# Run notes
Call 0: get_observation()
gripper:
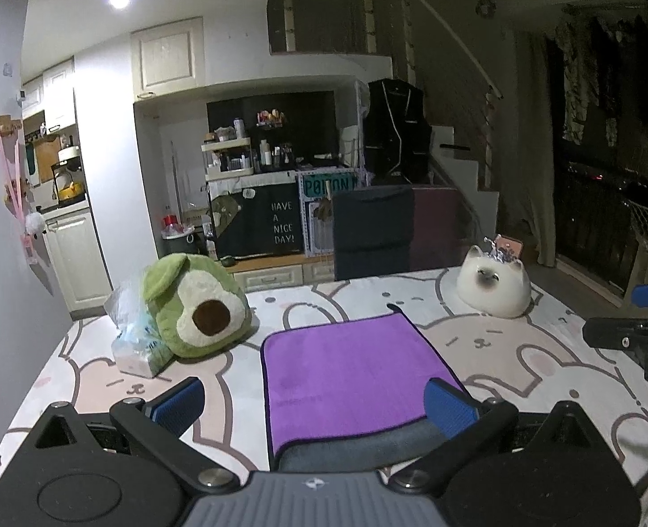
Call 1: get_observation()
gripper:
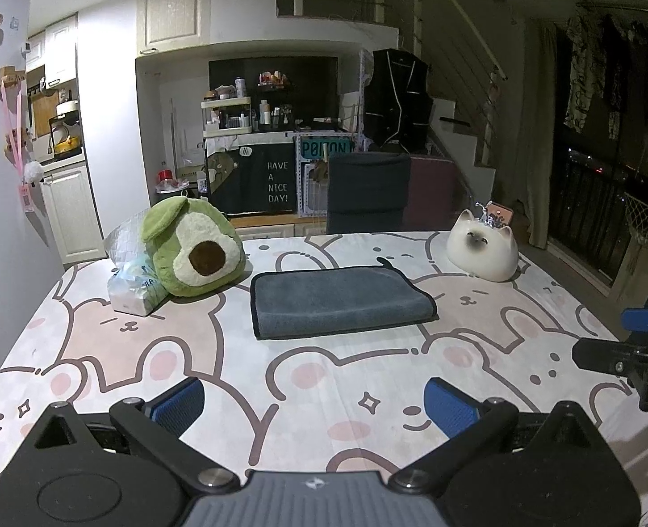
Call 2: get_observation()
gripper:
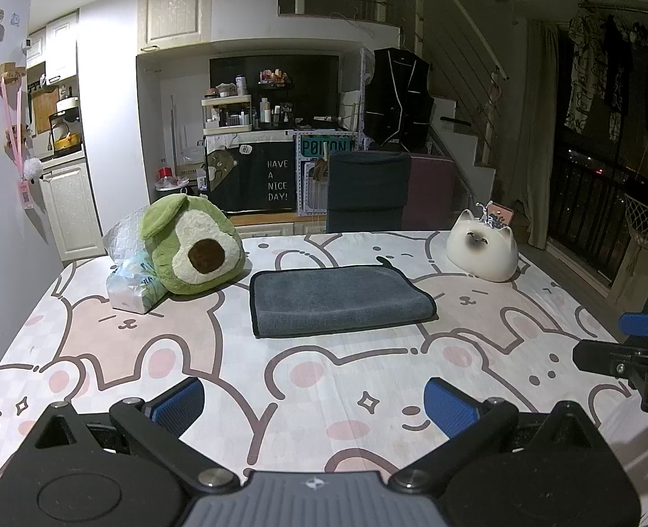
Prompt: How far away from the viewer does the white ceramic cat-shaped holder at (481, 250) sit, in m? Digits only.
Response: 0.6

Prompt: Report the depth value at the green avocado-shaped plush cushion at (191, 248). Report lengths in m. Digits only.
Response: 0.6

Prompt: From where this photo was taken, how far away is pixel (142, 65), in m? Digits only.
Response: 1.7

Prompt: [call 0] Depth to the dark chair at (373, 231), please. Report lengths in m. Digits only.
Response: 1.4

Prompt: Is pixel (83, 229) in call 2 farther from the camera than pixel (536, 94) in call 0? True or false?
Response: False

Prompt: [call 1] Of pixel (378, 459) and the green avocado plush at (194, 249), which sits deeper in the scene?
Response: green avocado plush at (194, 249)

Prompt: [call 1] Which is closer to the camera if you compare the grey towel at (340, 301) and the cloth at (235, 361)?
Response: cloth

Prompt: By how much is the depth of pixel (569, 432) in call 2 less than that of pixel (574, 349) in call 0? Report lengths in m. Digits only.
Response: 0.4

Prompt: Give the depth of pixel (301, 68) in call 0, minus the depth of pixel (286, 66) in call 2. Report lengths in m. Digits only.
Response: -0.4

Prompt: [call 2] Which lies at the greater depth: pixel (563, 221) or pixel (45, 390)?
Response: pixel (563, 221)

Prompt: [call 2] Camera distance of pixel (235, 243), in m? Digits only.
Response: 0.6

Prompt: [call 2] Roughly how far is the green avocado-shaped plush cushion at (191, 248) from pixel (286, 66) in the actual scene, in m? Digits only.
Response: 2.2

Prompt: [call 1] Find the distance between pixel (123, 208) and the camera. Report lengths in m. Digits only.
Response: 2.0

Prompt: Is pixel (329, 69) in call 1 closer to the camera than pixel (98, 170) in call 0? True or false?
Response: False

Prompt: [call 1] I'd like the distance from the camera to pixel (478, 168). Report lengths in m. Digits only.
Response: 2.4

